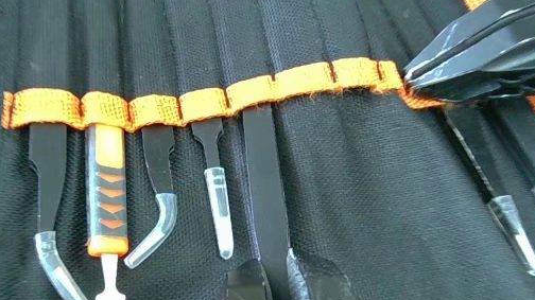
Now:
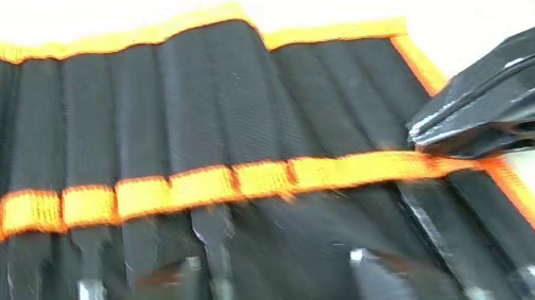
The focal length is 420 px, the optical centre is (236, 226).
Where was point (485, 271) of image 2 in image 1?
[510, 188]
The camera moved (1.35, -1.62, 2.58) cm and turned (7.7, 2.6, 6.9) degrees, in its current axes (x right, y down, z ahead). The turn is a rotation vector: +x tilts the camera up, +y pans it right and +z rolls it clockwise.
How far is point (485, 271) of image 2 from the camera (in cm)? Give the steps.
Same point in image 1: (510, 188)
Lens distortion: small
Without the rotation = (510, 188) rotated by (-7.7, -2.6, -6.9) degrees = (479, 214)
Disparity in y = 214 - 271 = -57 px
Pixels from centre = 214 - 226 = -12 px
Depth = (focal length × move down - pixels from centre × move ahead) / disparity = (420 × (-1.62) - (-12) × 2.58) / (-57) = (-680.4 - (-30.96)) / (-57) = -649.44 / (-57) = 11.4 cm
